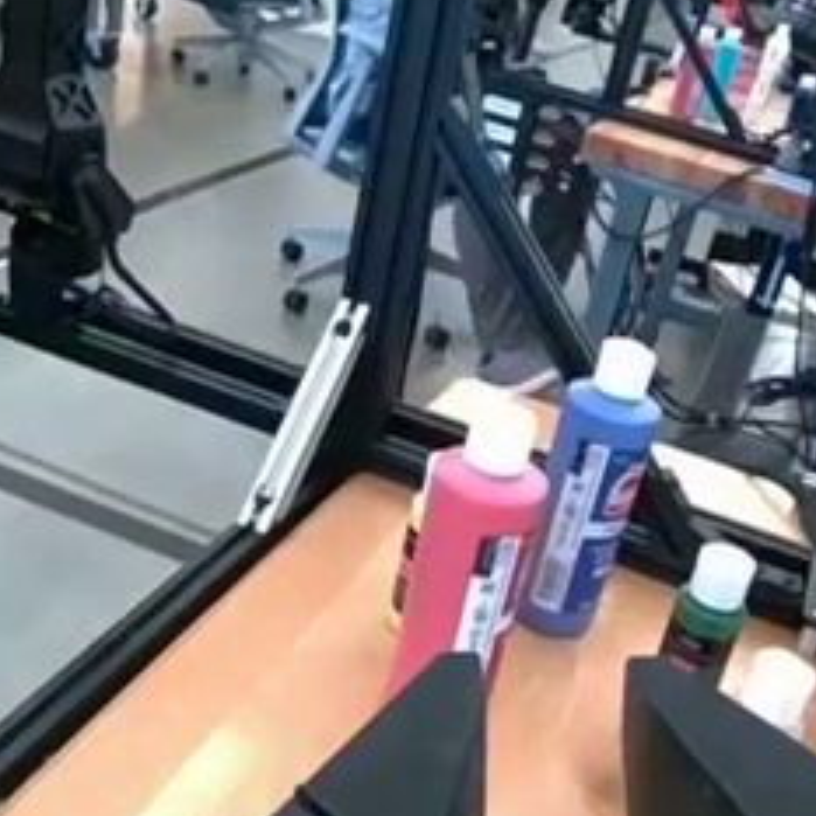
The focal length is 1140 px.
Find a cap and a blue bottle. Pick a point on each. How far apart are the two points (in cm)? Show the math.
Cap: pixel (621, 362), depth ≈ 56.5 cm
Blue bottle: pixel (607, 429), depth ≈ 56.2 cm
Difference across the image ≈ 3.4 cm
Depth difference = 56.5 − 56.2 = 0.3 cm
Straight-line distance = √(difference across the image² + depth difference²) = √(3.4² + 0.3²) = 3.4 cm
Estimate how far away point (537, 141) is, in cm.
201.5
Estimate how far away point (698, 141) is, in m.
1.90
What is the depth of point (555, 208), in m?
2.04
